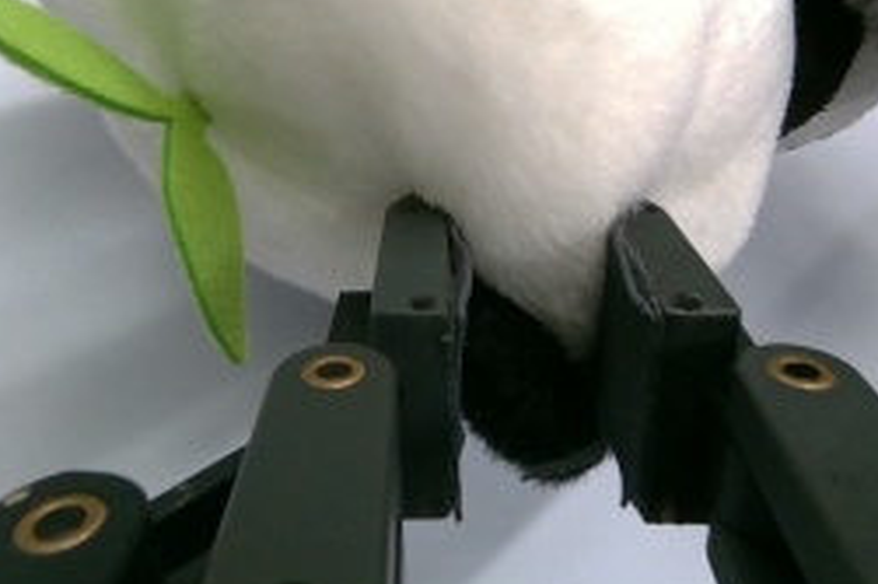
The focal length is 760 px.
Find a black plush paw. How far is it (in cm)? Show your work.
Location: (522, 382)
Endpoints: (477, 437), (560, 347)
Size in the image = √((560 - 477)² + (437 - 347)²) = 122 px
True size ≈ 1.6 cm
Depth = focal length · true size / size in the image = 760 · 1.6 / 122 = 10.0 cm
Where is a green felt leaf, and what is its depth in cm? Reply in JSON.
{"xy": [194, 173], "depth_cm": 10.2}
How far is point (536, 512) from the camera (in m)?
0.168
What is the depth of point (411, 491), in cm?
8.1
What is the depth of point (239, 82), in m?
0.096
